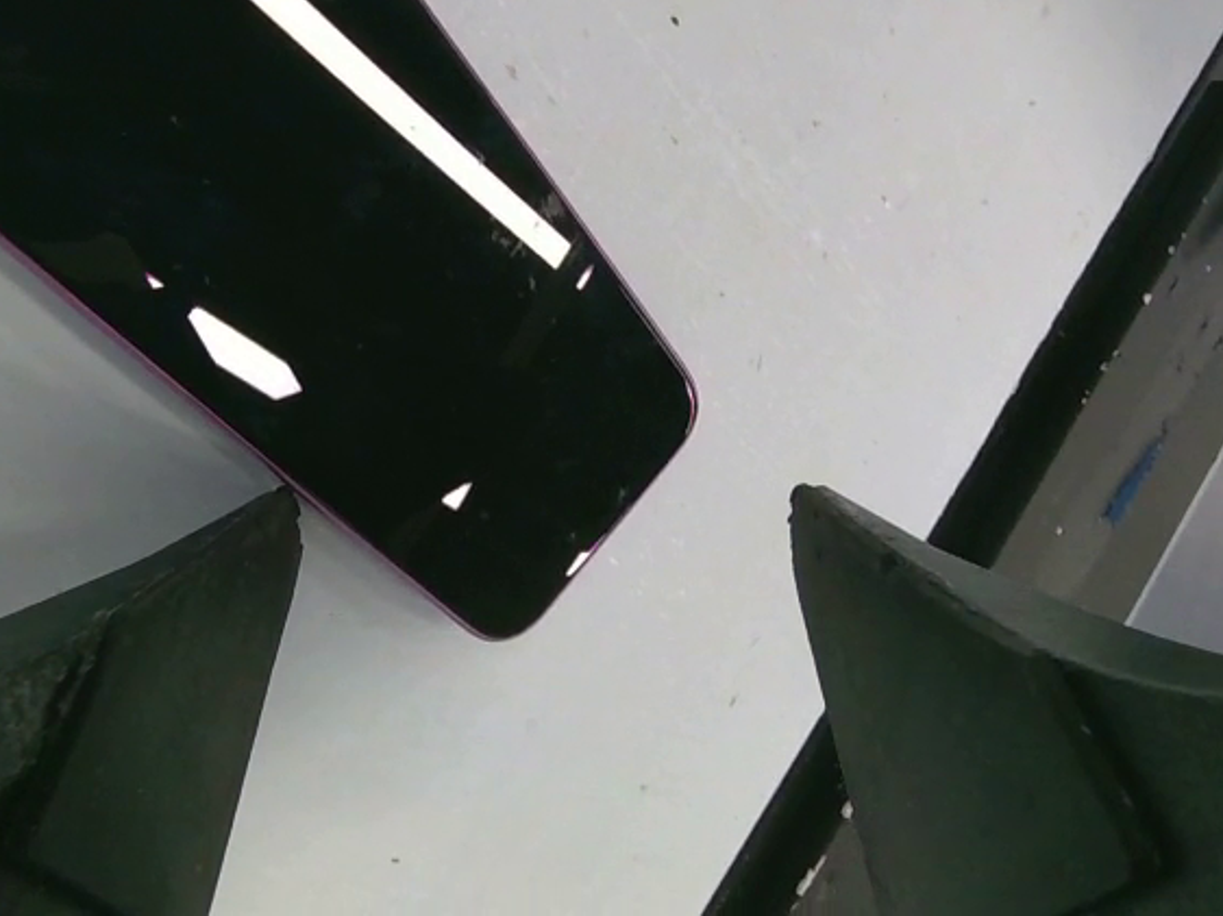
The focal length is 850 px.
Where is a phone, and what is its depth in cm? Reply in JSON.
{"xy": [177, 79], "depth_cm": 12.1}
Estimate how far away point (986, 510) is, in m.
0.291
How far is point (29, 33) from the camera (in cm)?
11.1
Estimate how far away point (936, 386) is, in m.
0.253
